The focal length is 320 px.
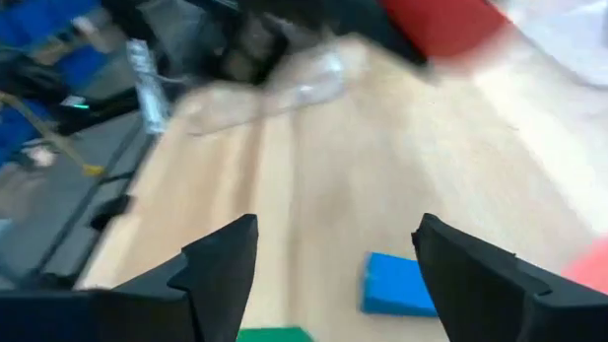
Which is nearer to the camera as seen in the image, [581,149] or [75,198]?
[581,149]

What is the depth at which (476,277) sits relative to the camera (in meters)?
0.07

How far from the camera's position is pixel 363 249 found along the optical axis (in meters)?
0.23

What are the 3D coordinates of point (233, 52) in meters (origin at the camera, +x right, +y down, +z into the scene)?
(-0.036, -0.061, 0.165)

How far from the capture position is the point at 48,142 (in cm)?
296.0

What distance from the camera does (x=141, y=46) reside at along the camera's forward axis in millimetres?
499

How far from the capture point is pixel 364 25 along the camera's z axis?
111mm

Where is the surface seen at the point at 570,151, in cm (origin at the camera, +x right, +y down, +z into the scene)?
(19.3, -1.4, 22.6)

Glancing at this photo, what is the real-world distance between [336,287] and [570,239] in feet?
0.48

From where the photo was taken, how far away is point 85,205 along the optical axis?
211.5 cm

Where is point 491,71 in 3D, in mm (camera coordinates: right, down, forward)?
(190, -101, 319)

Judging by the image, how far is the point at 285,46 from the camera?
0.18m

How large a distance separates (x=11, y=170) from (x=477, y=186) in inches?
142.96

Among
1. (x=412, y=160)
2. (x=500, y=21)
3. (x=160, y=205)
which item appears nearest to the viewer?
(x=500, y=21)

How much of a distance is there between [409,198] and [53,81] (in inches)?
26.10

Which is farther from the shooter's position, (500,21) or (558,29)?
(558,29)

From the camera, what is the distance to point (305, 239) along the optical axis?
257 mm

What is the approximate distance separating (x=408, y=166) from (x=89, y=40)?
447.0 centimetres

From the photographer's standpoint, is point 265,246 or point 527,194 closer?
point 527,194

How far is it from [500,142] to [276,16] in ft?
0.70

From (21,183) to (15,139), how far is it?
381 millimetres

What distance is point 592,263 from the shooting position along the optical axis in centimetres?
14.8

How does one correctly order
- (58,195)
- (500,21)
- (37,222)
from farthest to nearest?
(58,195), (37,222), (500,21)
